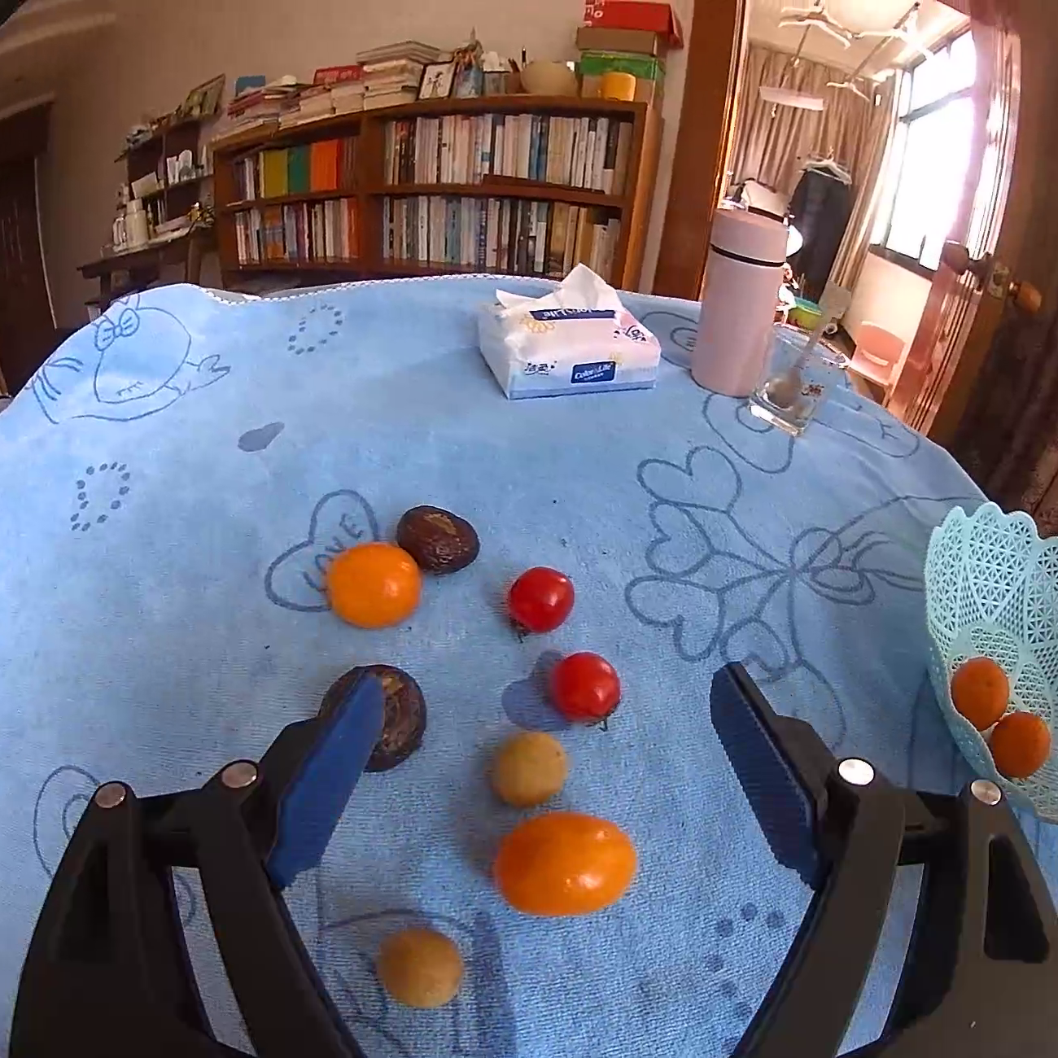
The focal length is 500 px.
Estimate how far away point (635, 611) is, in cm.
23.0
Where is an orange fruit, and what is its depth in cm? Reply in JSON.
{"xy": [562, 861], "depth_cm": 12.3}
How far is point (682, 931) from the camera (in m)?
0.129
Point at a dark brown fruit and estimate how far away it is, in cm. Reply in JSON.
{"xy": [436, 538], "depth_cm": 21.9}
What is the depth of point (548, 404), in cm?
34.9
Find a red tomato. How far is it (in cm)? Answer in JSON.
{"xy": [540, 601], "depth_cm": 20.4}
